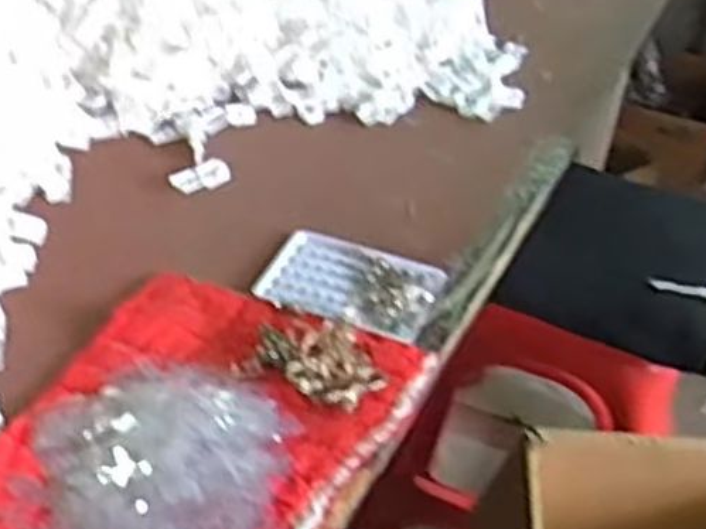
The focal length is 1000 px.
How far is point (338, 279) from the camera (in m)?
0.78
